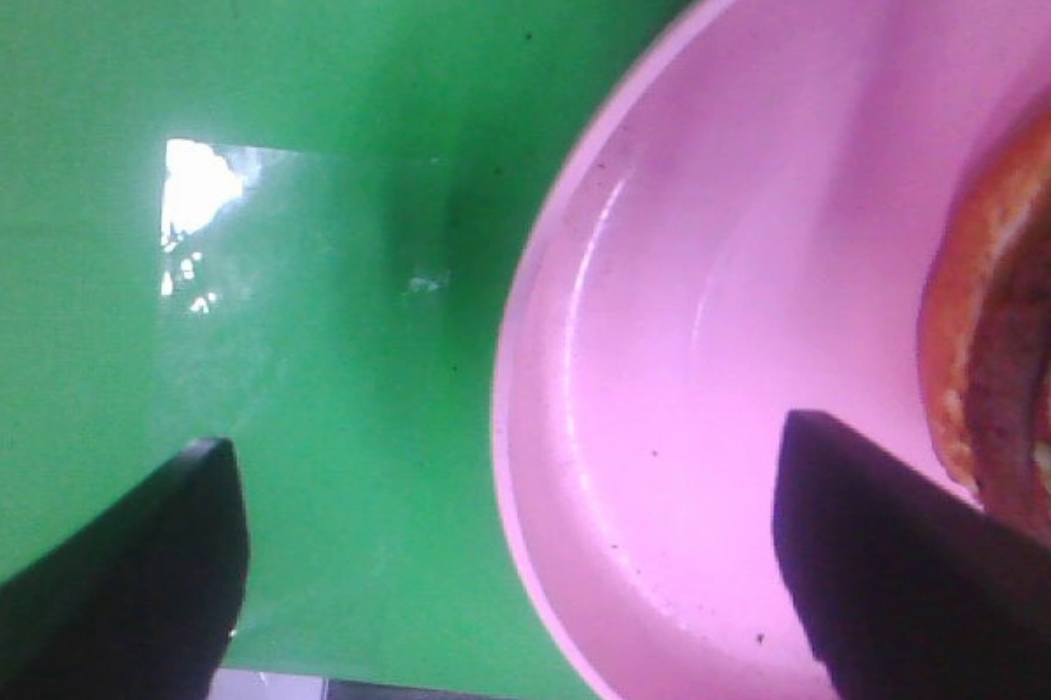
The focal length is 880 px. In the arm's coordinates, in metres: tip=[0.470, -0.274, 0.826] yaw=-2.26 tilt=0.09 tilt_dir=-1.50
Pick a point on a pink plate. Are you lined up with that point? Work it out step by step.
Pink plate: pixel (725, 262)
Spot straight below the gripper: (465, 331)
Gap right in the picture ≈ 0.051 m
Gap up in the picture ≈ 0.015 m
Picture right, in the arm's axes = (cos(yaw), sin(yaw)) = (cos(-2.26), sin(-2.26)) = (-0.636, -0.772)
Picture up, in the arm's axes = (-sin(yaw), cos(yaw)) = (0.772, -0.636)
Move = gap right × picture right + gap up × picture up = 0.051 × (-0.636, -0.772) + 0.015 × (0.772, -0.636) = (-0.021, -0.049) m
Target = tip + move = (0.470, -0.274) + (-0.021, -0.049) = (0.449, -0.323) m
Length of the move = √((-0.021)² + (-0.049)²) = 0.053 m
Lined up (within 0.02 m)? 0.053 ≥ 0.02, so no
